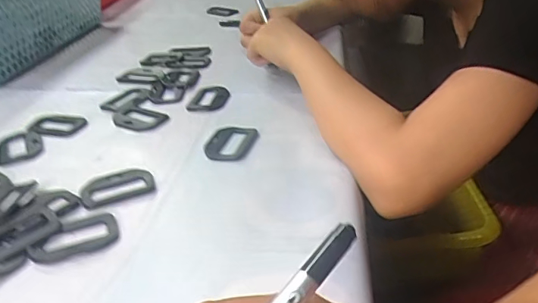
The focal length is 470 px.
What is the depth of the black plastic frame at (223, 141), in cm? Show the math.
Edges: (205, 144), (253, 144)
True size ≈ 4.8 cm
Size in the image = 253 - 205 = 48 px
Distance = focal length * true size / size in the image = 470 * 4.8 / 48 = 47.0 cm
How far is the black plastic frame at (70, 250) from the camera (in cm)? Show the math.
Edges: (26, 252), (117, 226)
True size ≈ 7.1 cm
Size in the image = sqrt((117 - 26)^2 + (252 - 226)^2) = 95 px
Distance = focal length * true size / size in the image = 470 * 7.1 / 95 = 35.1 cm
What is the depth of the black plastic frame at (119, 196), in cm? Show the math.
Edges: (80, 197), (153, 177)
True size ≈ 6.6 cm
Size in the image = sqrt((153 - 80)^2 + (197 - 177)^2) = 76 px
Distance = focal length * true size / size in the image = 470 * 6.6 / 76 = 40.8 cm
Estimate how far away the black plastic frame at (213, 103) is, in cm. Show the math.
Edges: (186, 109), (229, 92)
True size ≈ 5.4 cm
Size in the image = sqrt((229 - 186)^2 + (109 - 92)^2) = 46 px
Distance = focal length * true size / size in the image = 470 * 5.4 / 46 = 55.2 cm
